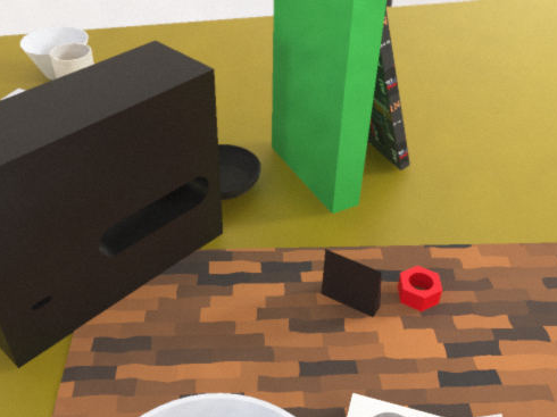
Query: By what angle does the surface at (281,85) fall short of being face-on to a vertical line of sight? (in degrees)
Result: 90°
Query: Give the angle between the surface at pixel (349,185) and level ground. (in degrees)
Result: 90°
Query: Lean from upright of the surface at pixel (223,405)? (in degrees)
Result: 0°
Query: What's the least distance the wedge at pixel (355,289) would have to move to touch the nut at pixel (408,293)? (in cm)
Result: 1.8cm
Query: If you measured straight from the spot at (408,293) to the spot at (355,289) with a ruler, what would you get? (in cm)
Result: 4.6cm
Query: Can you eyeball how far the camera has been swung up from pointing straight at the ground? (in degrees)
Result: 50°
